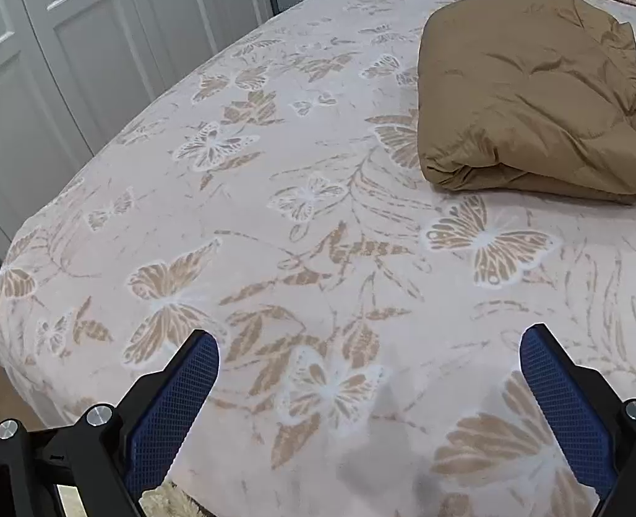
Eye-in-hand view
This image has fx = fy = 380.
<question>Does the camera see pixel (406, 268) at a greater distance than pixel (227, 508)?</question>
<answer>yep</answer>
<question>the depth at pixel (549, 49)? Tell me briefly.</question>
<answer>Looks like 280 mm.</answer>
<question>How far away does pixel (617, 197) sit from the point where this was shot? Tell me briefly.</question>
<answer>That's 269 mm.</answer>
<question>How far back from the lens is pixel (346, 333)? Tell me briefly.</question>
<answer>The depth is 261 mm.</answer>
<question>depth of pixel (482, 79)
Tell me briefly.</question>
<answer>Around 283 mm.</answer>
